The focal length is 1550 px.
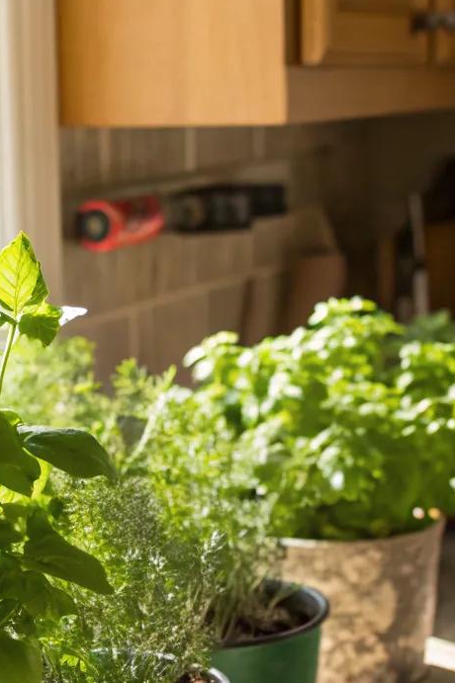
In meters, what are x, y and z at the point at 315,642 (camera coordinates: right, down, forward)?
(0.08, 0.26, 1.32)

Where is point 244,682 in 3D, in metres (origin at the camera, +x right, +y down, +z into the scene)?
(0.01, 0.28, 1.26)

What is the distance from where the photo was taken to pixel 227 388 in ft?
5.10

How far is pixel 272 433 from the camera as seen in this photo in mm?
1435

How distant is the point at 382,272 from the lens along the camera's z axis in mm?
2703

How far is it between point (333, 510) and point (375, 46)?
563mm

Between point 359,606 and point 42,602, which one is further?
point 359,606

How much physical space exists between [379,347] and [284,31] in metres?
0.33

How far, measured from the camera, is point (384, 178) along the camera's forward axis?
2955 mm

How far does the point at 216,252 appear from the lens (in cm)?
223

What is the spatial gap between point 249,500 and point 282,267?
1096 mm

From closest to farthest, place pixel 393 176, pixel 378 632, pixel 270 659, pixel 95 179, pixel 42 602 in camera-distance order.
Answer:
1. pixel 42 602
2. pixel 270 659
3. pixel 378 632
4. pixel 95 179
5. pixel 393 176

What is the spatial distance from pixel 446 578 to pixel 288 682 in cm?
69

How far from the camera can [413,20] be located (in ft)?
6.29

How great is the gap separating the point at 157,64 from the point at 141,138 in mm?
367

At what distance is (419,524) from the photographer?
153 cm

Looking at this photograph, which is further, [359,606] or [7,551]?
[359,606]

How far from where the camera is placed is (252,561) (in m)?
1.30

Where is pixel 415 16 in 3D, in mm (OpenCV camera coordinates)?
(228, -394, 1926)

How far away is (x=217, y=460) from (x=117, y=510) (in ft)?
0.98

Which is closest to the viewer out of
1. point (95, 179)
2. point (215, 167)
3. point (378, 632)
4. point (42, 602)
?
point (42, 602)

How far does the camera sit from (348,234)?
284 cm

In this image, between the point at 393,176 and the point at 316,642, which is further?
the point at 393,176
